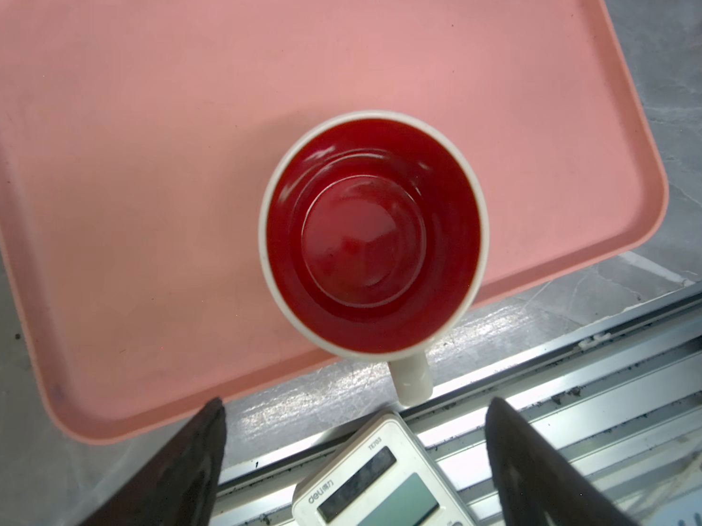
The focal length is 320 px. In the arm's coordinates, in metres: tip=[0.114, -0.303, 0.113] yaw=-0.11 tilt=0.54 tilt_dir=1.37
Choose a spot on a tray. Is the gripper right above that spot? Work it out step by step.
Tray: pixel (145, 75)
Where the gripper would land: (344, 338)
Gap right in the picture ≈ -0.123 m
Gap up in the picture ≈ 0.151 m
Picture right, in the arm's axes = (cos(yaw), sin(yaw)) = (cos(-0.11), sin(-0.11)) = (0.994, -0.110)
Picture up, in the arm's axes = (-sin(yaw), cos(yaw)) = (0.110, 0.994)
Move = gap right * picture right + gap up * picture up = -0.123 * (0.994, -0.110) + 0.151 * (0.110, 0.994) = (-0.106, 0.164) m
Target = tip + move = (0.114, -0.303) + (-0.106, 0.164) = (0.008, -0.139) m
Distance to move = sqrt((-0.106)^2 + 0.164^2) = 0.195 m
Lined up (within 0.02 m)? 0.195 >= 0.02, so no
